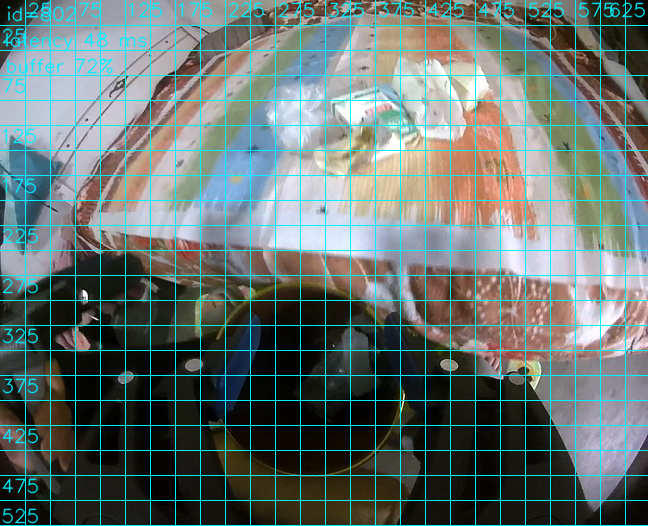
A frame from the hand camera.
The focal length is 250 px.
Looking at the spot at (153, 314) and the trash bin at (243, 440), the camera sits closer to the trash bin at (243, 440).
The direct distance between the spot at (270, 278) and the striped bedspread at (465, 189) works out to 248 mm.
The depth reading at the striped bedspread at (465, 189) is 220 mm.
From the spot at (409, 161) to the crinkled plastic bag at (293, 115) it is 141 mm.
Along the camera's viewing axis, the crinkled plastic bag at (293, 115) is 250 mm out.
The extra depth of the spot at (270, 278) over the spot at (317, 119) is 56 mm.
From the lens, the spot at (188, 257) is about 354 mm away.
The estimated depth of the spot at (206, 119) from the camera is 465 mm.
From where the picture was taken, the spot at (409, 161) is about 256 mm away.
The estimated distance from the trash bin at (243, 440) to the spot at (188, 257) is 282 mm.
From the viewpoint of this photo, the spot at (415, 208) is 231 mm away.
